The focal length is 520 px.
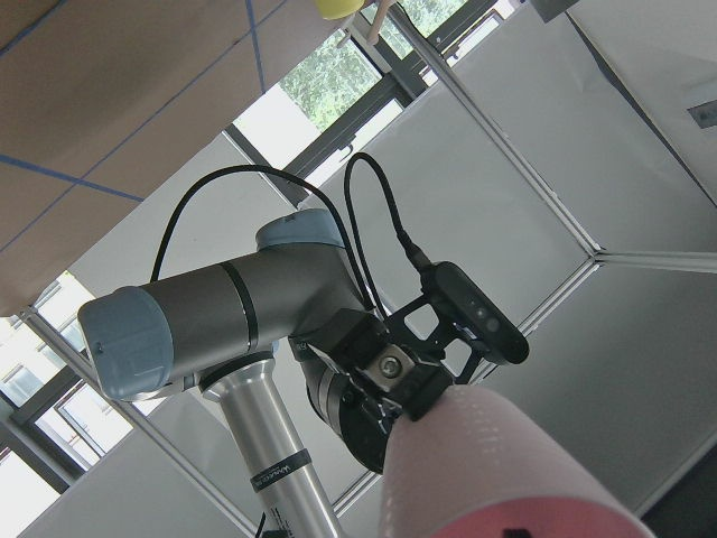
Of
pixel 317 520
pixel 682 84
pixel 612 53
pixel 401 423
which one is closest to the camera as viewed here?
pixel 401 423

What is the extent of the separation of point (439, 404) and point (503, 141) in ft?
4.170

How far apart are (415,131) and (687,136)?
143.8 cm

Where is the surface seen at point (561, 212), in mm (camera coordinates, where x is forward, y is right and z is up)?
(1402, 545, 160)

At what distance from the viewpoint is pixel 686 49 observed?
7.611 ft

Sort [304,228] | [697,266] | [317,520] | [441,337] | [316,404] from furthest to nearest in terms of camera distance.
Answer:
[697,266] → [317,520] → [304,228] → [316,404] → [441,337]

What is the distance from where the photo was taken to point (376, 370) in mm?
243

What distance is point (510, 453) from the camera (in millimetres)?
167

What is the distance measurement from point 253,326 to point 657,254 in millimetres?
1092

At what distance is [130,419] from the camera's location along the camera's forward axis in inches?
49.71

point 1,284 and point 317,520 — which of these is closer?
point 317,520

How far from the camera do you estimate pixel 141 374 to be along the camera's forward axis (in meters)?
0.372

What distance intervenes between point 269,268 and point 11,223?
60.9 cm

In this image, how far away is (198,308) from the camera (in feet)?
1.299

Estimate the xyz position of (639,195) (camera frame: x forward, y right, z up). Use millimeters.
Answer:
(2836, 1525, 416)

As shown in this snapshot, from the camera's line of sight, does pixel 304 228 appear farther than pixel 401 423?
Yes

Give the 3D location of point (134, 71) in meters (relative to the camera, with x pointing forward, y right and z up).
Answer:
(0.716, -0.309, 0.276)

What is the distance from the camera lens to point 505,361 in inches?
13.15

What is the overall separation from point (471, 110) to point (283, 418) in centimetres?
103.4

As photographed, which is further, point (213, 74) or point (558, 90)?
point (558, 90)

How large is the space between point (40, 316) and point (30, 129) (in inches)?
29.96

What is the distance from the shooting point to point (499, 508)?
6.51 inches

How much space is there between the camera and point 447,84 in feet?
4.400
